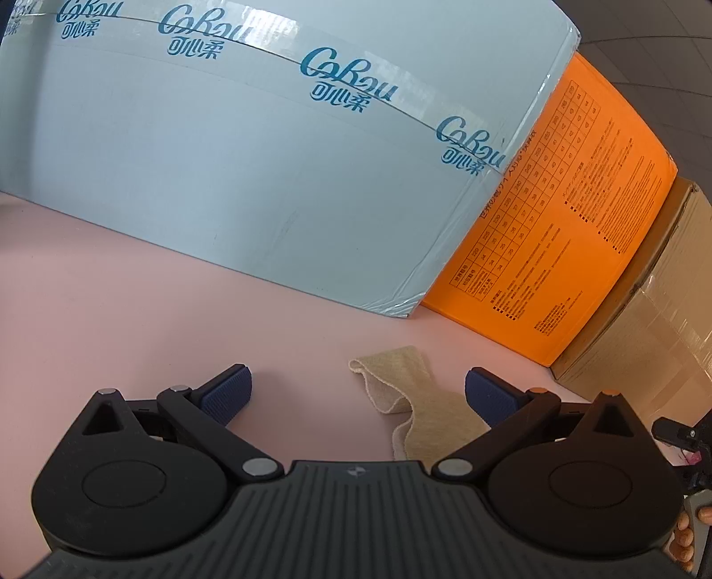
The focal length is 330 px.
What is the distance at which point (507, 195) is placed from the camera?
0.234m

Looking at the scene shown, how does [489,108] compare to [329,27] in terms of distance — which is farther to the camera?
[489,108]

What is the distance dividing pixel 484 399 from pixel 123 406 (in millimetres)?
127

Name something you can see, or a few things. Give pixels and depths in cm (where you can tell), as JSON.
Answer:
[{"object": "orange box", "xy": [570, 241], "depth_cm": 24.8}, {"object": "pale blue carton", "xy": [249, 169], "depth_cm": 14.8}, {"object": "brown cardboard box", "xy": [659, 330]}]

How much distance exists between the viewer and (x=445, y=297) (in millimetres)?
280

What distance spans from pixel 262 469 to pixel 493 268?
25.2 cm

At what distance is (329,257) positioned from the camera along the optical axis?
18.4 cm

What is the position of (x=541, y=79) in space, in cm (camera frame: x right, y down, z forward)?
(10.3, -11.8, 13.7)

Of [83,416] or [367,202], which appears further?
[367,202]

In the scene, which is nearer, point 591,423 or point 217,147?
point 591,423

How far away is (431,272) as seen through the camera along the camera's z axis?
0.201 m

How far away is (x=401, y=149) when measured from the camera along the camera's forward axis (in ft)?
0.505

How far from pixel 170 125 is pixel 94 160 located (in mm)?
49

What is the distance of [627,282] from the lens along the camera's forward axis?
0.251 m

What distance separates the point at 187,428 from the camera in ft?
0.236

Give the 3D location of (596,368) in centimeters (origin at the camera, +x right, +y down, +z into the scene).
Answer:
(25.8, 8.3, 28.4)

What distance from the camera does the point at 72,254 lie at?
5.90 inches

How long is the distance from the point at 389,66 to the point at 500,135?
0.234 feet
